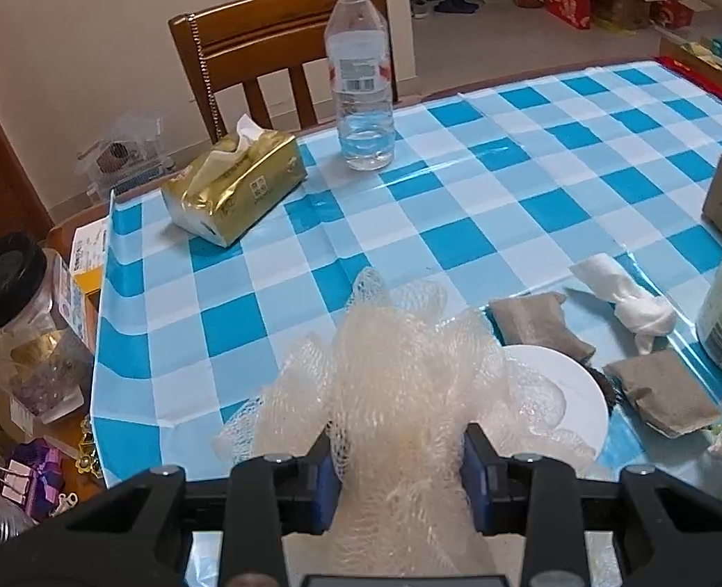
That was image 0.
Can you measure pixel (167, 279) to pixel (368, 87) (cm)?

28.6 centimetres

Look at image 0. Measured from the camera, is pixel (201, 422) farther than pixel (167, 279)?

No

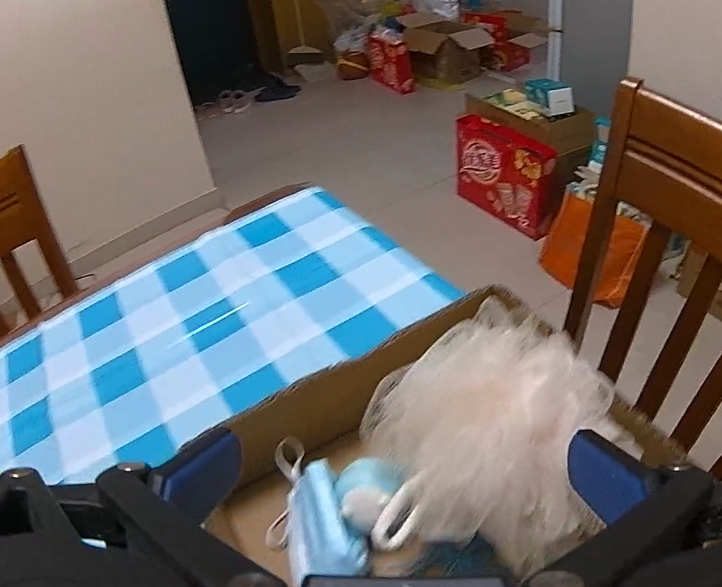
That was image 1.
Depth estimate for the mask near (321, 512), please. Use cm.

28.9 centimetres

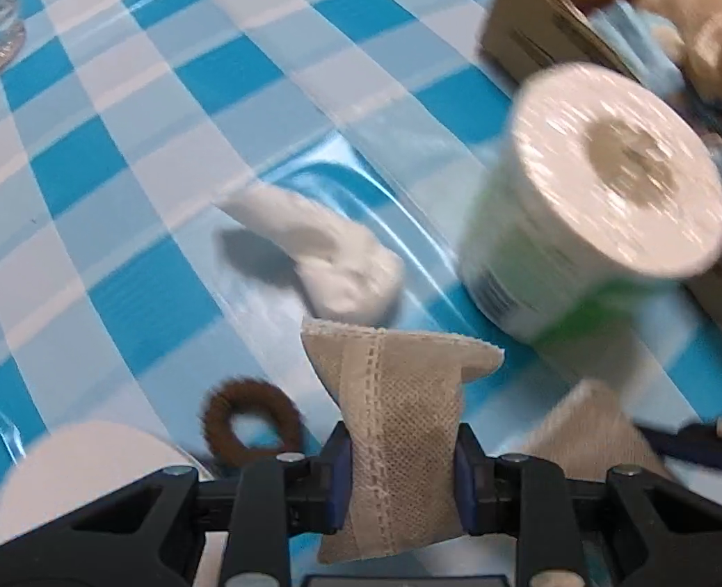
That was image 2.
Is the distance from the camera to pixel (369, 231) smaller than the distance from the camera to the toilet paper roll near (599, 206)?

No

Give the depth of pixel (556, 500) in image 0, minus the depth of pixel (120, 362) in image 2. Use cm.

-16.3 centimetres

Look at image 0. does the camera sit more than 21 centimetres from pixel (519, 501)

No

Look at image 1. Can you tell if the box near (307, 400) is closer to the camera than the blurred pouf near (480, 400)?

No

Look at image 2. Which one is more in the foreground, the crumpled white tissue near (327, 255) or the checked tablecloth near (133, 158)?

The crumpled white tissue

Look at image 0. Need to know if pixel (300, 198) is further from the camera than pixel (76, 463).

Yes

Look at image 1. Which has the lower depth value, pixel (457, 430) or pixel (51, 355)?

Pixel (457, 430)

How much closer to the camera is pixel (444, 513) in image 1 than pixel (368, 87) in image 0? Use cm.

26.5 centimetres

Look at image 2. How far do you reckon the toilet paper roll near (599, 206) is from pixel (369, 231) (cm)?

11.2 centimetres

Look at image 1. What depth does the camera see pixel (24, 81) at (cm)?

151.3 centimetres

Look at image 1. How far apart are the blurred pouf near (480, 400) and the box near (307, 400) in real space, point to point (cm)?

13.2 centimetres

